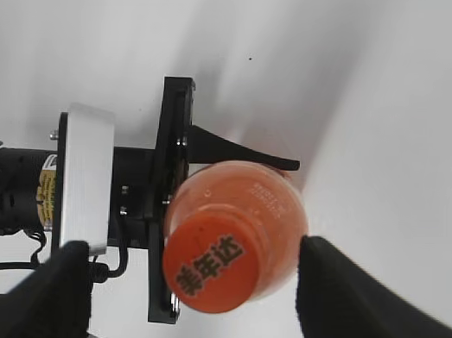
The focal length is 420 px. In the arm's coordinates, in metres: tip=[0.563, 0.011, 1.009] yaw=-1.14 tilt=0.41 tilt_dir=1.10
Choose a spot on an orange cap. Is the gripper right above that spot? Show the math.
Orange cap: at (211, 266)
Spot straight below the gripper: (195, 269)
Error right in the image ≈ 0.005 m
Error up in the image ≈ 0.001 m
Image right, in the arm's axes = (cos(yaw), sin(yaw)) = (cos(-1.14), sin(-1.14)) = (0.418, -0.909)
Image up, in the arm's axes = (-sin(yaw), cos(yaw)) = (0.909, 0.418)
Move = error right * image right + error up * image up = 0.005 * (0.418, -0.909) + 0.001 * (0.909, 0.418) = (0.003, -0.004) m
Goal = tip + move = (0.563, 0.011) + (0.003, -0.004) = (0.566, 0.007) m
Distance to move = sqrt(0.003^2 + (-0.004)^2) = 0.005 m
Lined up (within 0.02 m)? 0.005 < 0.02, so yes
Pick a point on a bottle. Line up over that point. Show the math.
Bottle: at (236, 227)
Spot straight below the gripper: (195, 269)
Error right in the image ≈ 0.011 m
Error up in the image ≈ 0.012 m
Image right, in the arm's axes = (cos(yaw), sin(yaw)) = (cos(-1.14), sin(-1.14)) = (0.418, -0.909)
Image up, in the arm's axes = (-sin(yaw), cos(yaw)) = (0.909, 0.418)
Move = error right * image right + error up * image up = 0.011 * (0.418, -0.909) + 0.012 * (0.909, 0.418) = (0.016, -0.005) m
Goal = tip + move = (0.563, 0.011) + (0.016, -0.005) = (0.579, 0.006) m
Distance to move = sqrt(0.016^2 + (-0.005)^2) = 0.017 m
Lined up already (within 0.02 m)? 0.017 < 0.02, so yes
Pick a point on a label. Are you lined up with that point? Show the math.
Label: at (46, 189)
Spot straight below the gripper: (195, 269)
Error right in the image ≈ -0.125 m
Error up in the image ≈ 0.004 m
Image right, in the arm's axes = (cos(yaw), sin(yaw)) = (cos(-1.14), sin(-1.14)) = (0.418, -0.909)
Image up, in the arm's axes = (-sin(yaw), cos(yaw)) = (0.909, 0.418)
Move = error right * image right + error up * image up = -0.125 * (0.418, -0.909) + 0.004 * (0.909, 0.418) = (-0.049, 0.115) m
Goal = tip + move = (0.563, 0.011) + (-0.049, 0.115) = (0.514, 0.126) m
Distance to move = sqrt((-0.049)^2 + 0.115^2) = 0.125 m
Lined up (within 0.02 m)? 0.125 >= 0.02, so no
